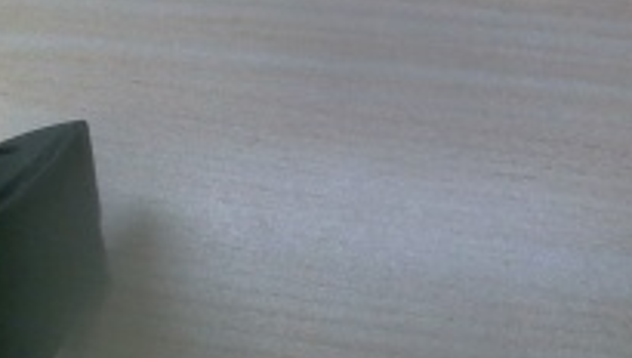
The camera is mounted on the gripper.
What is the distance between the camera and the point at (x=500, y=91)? 10.9cm
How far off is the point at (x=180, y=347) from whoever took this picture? 9.9cm
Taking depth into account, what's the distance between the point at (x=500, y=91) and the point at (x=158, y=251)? 6.0cm
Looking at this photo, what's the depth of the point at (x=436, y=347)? 9.7cm
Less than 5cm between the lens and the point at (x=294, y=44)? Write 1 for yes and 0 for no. 0
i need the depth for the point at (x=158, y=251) 10.4cm
